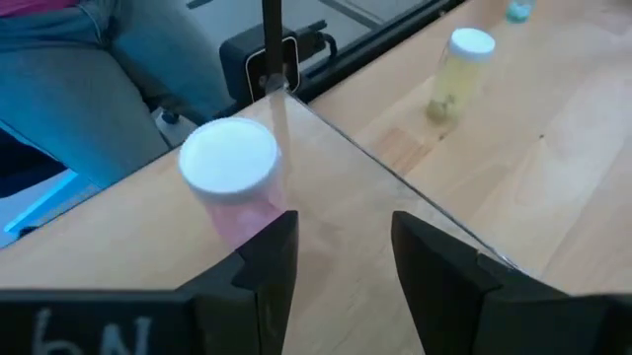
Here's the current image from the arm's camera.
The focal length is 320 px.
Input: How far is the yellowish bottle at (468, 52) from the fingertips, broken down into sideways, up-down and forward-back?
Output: right: 3.3 inches, up: 2.3 inches, forward: 4.5 inches
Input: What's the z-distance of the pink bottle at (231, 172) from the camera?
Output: about 3.4 inches
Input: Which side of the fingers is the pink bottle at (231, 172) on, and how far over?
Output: left: 1.3 inches
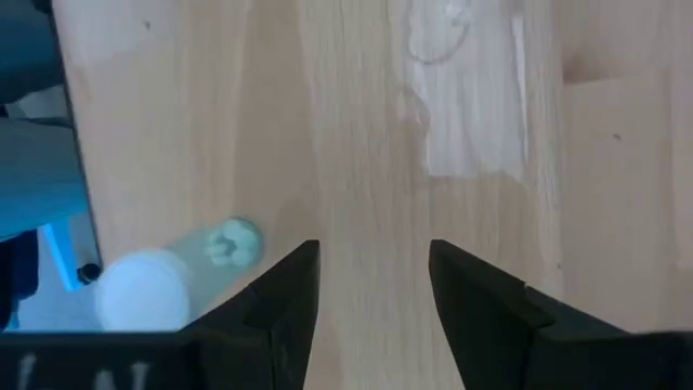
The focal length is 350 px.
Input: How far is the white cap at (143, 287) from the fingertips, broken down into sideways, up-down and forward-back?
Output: left: 2.5 inches, down: 0.0 inches, back: 0.7 inches
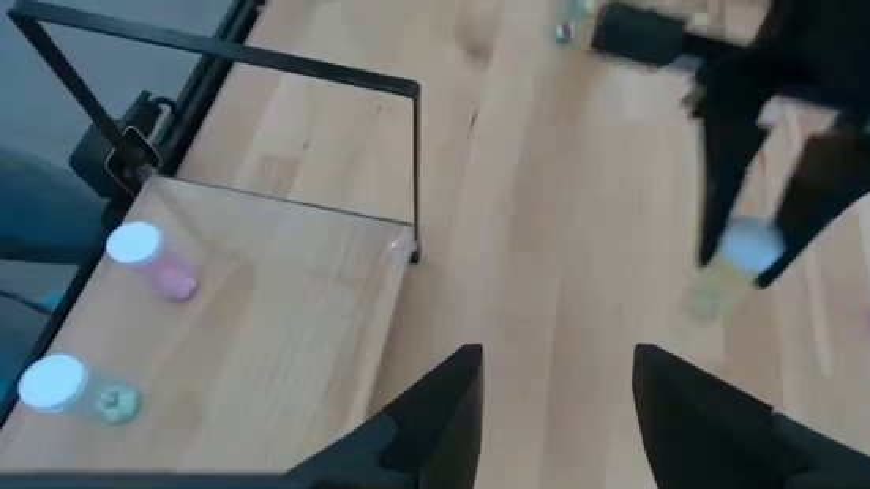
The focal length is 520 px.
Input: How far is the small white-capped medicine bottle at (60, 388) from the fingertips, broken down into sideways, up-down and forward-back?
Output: left: 8.8 inches, down: 3.1 inches, forward: 4.6 inches
